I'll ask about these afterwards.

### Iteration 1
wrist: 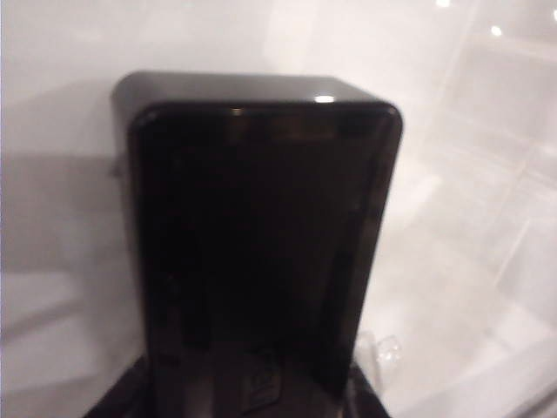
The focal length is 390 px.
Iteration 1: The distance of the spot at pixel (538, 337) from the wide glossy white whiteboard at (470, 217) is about 253 mm.
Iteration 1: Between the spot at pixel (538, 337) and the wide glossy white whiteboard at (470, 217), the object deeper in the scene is the spot at pixel (538, 337).

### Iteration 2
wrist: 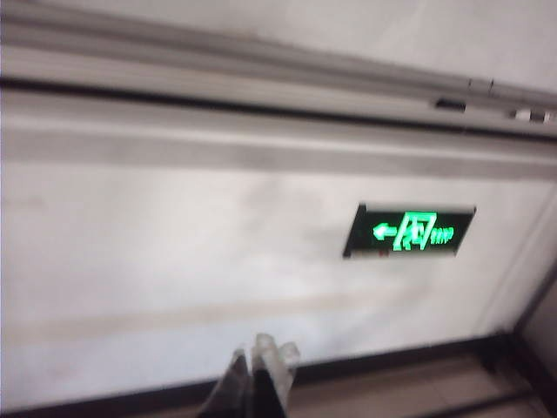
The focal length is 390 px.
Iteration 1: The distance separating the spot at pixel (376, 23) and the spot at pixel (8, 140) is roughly 91 mm.
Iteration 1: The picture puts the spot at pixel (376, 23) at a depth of 106 mm.
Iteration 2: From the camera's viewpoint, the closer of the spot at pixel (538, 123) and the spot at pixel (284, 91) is the spot at pixel (284, 91).
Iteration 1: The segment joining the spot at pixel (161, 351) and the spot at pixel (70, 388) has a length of 56 mm.
